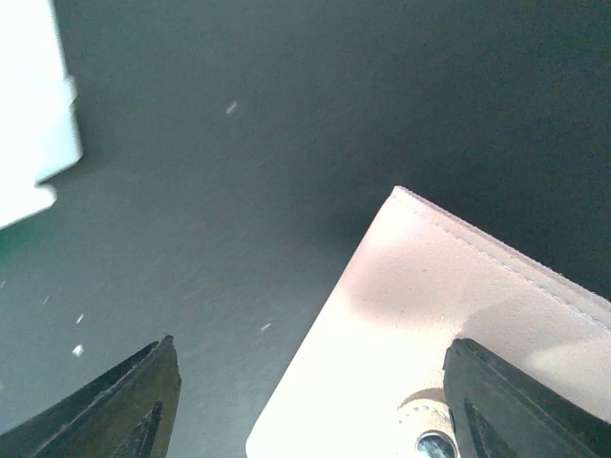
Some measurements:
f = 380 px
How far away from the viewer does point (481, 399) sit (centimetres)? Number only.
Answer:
8.0
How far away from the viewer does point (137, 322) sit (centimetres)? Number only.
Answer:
17.4
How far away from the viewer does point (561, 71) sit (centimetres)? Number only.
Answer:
9.4
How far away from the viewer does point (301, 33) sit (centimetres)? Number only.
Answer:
12.7
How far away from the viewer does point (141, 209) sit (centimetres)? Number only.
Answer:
16.8
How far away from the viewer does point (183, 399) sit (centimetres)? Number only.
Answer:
16.4
